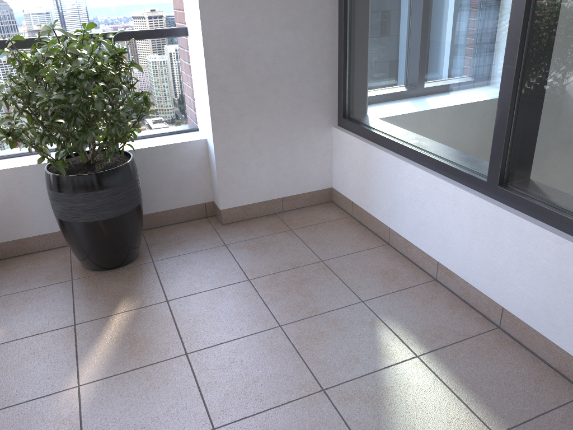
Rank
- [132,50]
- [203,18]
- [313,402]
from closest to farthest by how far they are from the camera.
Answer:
1. [313,402]
2. [203,18]
3. [132,50]

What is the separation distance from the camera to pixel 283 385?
178 centimetres

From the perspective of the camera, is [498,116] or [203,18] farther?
[203,18]

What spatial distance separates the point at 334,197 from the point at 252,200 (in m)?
0.55

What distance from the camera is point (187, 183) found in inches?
117

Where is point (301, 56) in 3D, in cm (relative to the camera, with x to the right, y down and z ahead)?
(8, -89, 278)

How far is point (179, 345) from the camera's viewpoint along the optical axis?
6.56 feet

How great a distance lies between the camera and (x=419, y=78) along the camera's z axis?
7.46 ft

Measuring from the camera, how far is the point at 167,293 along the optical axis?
235 centimetres

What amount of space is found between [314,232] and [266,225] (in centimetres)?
30

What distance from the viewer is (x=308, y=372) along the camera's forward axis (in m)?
1.84

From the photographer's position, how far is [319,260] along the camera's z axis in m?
2.57

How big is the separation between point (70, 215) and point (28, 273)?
0.48 m

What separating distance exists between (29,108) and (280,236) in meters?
1.40

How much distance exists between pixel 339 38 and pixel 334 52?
78mm

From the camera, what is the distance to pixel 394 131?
8.36 ft

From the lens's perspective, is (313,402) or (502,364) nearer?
(313,402)

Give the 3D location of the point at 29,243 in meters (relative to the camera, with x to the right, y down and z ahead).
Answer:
(-1.41, 0.16, 2.73)

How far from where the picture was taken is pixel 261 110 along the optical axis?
9.23 ft

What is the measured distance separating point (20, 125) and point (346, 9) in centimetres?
176

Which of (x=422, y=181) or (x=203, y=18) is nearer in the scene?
(x=422, y=181)

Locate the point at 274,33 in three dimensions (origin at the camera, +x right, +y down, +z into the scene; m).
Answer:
(-0.06, -0.98, 2.68)

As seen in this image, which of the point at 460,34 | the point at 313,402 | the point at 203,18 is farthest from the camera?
the point at 203,18
